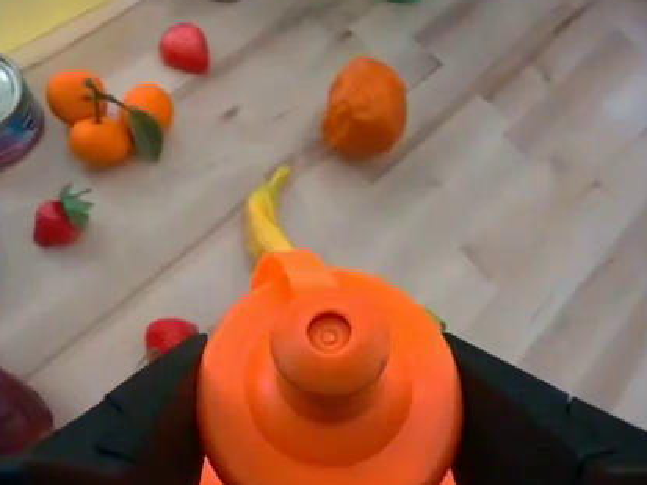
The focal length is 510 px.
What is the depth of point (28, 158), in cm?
39.2
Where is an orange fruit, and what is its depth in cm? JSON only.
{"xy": [71, 104], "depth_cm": 37.8}
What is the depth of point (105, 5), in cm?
45.4
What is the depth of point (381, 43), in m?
0.482
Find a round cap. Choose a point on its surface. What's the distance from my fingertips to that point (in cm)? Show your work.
Where the fingertips would meet: pixel (325, 353), depth ≈ 11.0 cm
Round cap: pixel (331, 398), depth ≈ 7.3 cm
Ahead = object depth − fingertip depth = 7.3 − 11.0 = -3.7 cm
Right of the fingertips ≈ -0.3 cm
Down from the fingertips ≈ 0.0 cm
Distance = √(ahead² + right² + down²) = √((-3.7)² + (-0.3)² + 0.0²) = 3.7 cm
